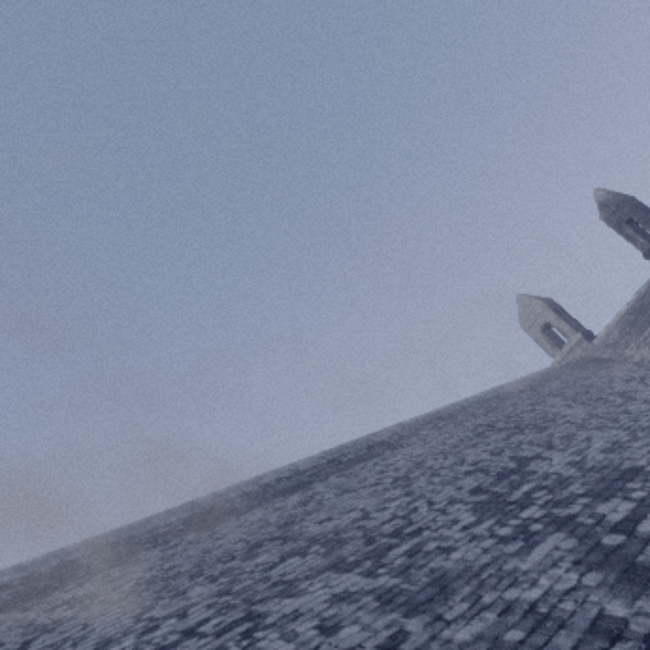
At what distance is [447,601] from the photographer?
22.4 ft

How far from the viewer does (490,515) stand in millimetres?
9283

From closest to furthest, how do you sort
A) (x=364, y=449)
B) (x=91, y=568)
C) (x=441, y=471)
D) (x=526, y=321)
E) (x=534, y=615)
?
(x=534, y=615) < (x=91, y=568) < (x=441, y=471) < (x=364, y=449) < (x=526, y=321)

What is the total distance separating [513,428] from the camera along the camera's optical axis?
48.7ft

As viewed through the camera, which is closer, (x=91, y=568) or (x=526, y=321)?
(x=91, y=568)

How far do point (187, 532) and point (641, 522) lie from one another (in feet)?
25.7

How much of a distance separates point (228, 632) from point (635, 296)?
73.9ft

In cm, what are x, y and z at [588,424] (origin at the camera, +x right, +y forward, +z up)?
(630, 1379, -239)

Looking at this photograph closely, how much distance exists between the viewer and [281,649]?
21.1 ft

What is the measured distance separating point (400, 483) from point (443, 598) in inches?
198

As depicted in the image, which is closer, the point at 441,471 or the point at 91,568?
the point at 91,568

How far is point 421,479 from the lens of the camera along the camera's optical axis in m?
12.0

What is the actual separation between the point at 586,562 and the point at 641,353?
57.5ft

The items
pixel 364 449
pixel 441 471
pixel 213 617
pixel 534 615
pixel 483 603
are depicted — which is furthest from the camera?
pixel 364 449

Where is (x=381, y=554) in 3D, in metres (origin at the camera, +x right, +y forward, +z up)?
(0.86, 8.58, -3.36)

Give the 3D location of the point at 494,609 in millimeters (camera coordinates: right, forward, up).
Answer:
(1908, 6457, -3174)

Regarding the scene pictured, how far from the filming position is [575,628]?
5.79 m

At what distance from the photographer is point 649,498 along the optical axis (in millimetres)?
8823

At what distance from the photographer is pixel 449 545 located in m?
8.43

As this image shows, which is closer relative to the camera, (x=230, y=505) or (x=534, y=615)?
(x=534, y=615)

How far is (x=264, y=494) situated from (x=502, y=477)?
5.02m

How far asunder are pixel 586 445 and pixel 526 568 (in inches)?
224

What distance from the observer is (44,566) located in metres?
10.2
